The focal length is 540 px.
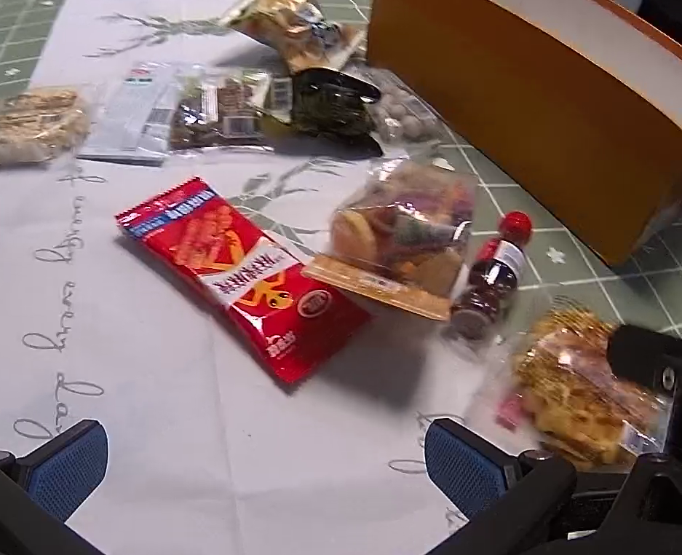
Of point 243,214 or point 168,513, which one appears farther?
point 243,214

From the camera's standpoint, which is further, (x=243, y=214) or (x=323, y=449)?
(x=243, y=214)

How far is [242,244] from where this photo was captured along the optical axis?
0.950ft

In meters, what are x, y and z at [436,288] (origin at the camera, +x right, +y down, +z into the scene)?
(0.046, 0.005, 0.260)

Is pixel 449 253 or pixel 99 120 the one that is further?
pixel 99 120

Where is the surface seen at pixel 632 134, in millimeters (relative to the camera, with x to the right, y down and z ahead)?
(184, -89, 297)

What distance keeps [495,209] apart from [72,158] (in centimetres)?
29.3

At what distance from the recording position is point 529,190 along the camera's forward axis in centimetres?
38.4

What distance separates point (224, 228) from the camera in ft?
0.967

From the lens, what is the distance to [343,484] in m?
0.223

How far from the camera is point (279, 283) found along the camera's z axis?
276mm

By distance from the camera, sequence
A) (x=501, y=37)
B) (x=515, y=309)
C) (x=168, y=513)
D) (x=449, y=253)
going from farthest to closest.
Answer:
(x=501, y=37), (x=515, y=309), (x=449, y=253), (x=168, y=513)

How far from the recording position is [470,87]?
1.282 feet

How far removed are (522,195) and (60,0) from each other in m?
0.555

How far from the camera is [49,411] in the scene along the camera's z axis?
0.218 metres

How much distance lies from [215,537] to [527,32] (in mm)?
350

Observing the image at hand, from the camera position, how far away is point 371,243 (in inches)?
10.27

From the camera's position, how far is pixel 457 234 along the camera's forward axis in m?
0.264

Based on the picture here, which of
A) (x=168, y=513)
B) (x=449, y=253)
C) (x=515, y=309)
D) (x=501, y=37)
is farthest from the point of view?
(x=501, y=37)

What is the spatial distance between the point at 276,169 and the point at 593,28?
1.226ft

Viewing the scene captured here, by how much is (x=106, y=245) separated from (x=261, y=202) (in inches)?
3.83

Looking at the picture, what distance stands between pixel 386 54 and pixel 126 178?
25.4cm

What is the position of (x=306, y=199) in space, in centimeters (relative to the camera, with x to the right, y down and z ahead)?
(-2.1, -4.9, 33.8)
